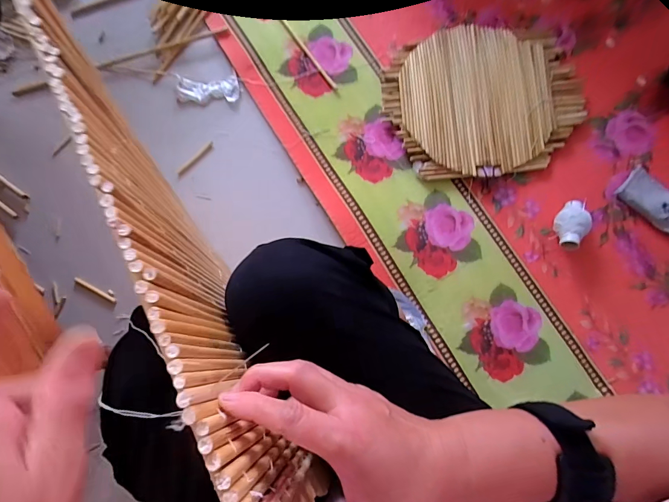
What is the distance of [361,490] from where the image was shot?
206 millimetres

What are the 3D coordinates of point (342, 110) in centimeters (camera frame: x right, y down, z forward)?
(1.6, -30.0, 77.5)

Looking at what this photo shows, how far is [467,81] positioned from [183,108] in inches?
23.81

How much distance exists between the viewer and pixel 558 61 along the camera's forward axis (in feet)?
2.536

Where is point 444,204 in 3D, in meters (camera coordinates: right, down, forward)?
(0.223, -0.095, 0.734)

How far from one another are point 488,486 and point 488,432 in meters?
0.031

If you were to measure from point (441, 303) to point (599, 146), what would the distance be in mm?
466

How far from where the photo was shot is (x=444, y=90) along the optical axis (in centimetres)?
75.4

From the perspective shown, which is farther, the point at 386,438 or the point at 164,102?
the point at 164,102

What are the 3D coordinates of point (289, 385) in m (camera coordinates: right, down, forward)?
(-0.029, 0.085, 0.230)

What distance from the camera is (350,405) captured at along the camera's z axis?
22.9 centimetres

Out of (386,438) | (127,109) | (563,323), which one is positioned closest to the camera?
(386,438)

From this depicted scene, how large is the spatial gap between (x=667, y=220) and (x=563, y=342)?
11.85 inches

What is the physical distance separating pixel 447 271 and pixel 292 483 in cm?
52.9

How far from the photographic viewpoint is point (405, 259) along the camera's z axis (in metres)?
0.707

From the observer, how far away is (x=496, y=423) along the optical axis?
246 millimetres

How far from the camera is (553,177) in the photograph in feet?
2.416

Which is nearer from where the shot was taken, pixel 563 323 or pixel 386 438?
pixel 386 438

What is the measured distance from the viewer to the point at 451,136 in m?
0.737

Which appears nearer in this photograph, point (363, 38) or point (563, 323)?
point (563, 323)

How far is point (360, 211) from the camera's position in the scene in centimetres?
72.2

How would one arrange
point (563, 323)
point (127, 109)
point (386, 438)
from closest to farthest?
point (386, 438) → point (563, 323) → point (127, 109)

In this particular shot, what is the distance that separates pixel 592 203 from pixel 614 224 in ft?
0.201
